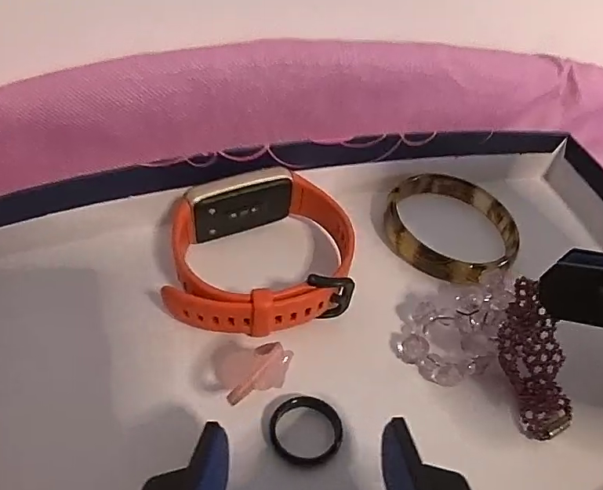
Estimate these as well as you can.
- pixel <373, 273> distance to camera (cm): 18.5
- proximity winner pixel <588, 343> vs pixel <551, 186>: pixel <588, 343>
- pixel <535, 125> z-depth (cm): 30.7
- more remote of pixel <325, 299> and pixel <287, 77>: pixel <287, 77>
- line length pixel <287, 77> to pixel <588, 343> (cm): 19.1
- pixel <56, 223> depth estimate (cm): 17.3
